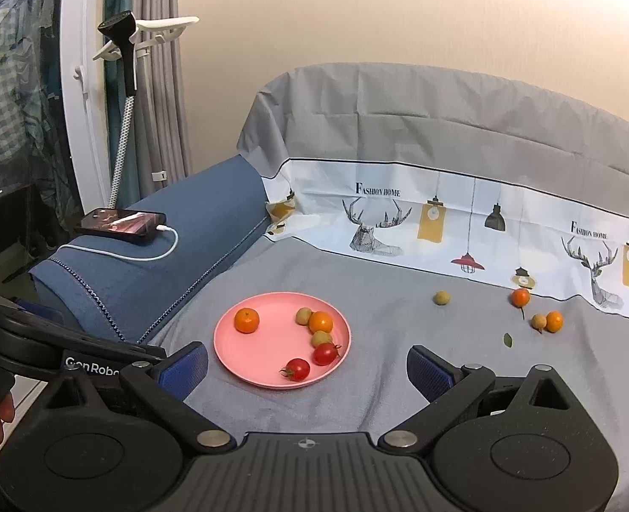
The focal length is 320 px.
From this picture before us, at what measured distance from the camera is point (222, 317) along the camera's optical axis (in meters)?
0.472

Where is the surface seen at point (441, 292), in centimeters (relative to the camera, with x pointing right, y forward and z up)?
(23.5, 55.3, -6.6)

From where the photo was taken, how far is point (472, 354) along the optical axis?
0.436 m

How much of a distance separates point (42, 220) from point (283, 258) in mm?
1997

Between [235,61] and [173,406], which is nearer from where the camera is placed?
[173,406]

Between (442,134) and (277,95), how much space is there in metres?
0.446

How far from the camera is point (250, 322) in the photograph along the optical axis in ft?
1.543

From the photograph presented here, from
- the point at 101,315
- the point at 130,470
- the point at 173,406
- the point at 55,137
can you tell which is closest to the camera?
the point at 130,470

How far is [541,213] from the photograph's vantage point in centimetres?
66.7

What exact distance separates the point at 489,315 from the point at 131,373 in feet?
1.910

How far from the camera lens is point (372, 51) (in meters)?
0.794

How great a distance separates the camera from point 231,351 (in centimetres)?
44.0

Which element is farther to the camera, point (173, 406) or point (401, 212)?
point (401, 212)

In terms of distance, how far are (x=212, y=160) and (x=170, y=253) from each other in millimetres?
804

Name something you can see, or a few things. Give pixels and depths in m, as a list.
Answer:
- green-brown fruit (441, 297): 0.547 m
- stemmed orange fruit (520, 297): 0.522 m
- pink plate (260, 361): 0.429 m
- backrest (460, 225): 0.743 m
- small leaf (507, 340): 0.458 m

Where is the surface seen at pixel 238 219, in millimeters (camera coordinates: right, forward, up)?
(-163, 672, 80)

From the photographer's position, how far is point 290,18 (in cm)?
81.5

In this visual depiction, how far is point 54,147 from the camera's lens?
1369 millimetres
